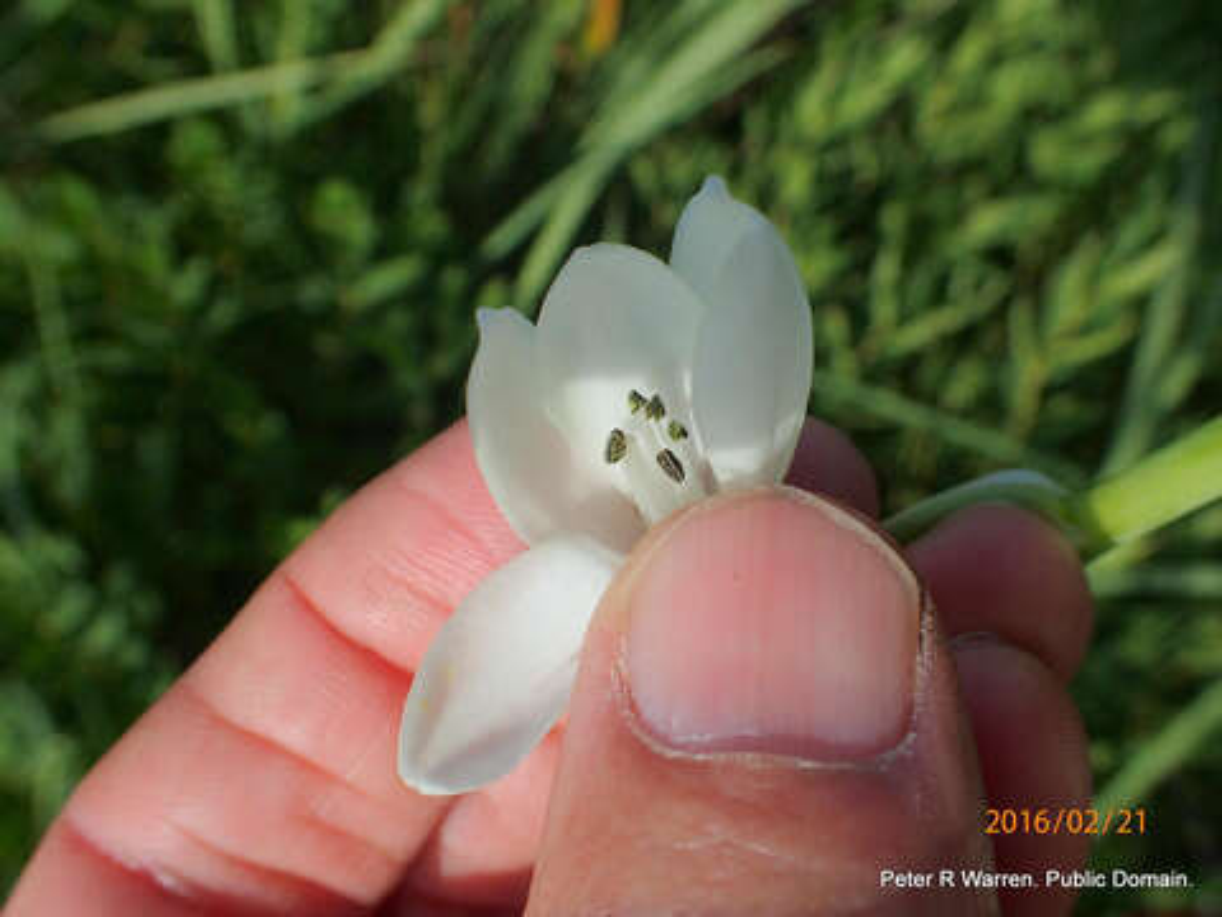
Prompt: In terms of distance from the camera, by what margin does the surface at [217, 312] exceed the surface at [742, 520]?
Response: By about 0.043 m.

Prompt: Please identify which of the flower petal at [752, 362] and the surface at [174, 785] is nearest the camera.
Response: The flower petal at [752, 362].

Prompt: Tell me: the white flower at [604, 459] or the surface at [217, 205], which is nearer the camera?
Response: It's the white flower at [604, 459].

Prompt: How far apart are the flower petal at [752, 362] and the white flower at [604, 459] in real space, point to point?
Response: They're about 0.013 m apart.

